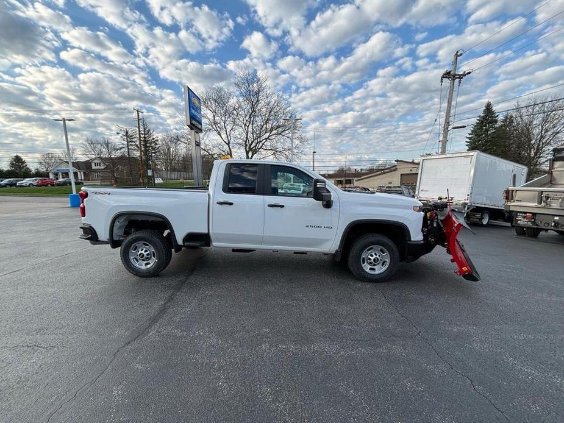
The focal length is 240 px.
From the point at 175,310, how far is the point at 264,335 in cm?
132

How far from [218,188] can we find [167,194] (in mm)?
850

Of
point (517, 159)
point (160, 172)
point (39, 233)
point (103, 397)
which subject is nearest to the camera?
point (103, 397)

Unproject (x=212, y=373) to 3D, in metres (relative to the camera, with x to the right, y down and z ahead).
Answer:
(-0.62, 1.46, 2.14)

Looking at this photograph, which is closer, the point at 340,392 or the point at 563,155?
the point at 340,392

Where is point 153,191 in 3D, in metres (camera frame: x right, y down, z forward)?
(-2.17, -0.35, 4.05)

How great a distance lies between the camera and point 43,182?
4841 centimetres

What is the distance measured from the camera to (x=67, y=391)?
1942 mm

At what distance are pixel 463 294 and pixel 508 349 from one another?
1.30m

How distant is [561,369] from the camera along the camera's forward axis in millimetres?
2215

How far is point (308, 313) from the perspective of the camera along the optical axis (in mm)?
3105

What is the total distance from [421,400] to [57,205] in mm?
22662

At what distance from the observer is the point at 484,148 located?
34.6 metres

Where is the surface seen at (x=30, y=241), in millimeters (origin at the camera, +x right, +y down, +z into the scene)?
(-7122, 854, 6742)

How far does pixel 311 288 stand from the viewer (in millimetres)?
3814

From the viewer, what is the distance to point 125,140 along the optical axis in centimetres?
4056

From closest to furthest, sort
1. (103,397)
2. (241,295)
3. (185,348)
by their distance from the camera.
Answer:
(103,397)
(185,348)
(241,295)

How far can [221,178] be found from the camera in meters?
4.10

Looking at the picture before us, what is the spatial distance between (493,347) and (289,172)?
3.35 meters

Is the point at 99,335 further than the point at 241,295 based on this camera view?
No

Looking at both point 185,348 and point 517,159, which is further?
point 517,159

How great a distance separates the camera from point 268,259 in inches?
205

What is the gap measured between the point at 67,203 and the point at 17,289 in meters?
19.7
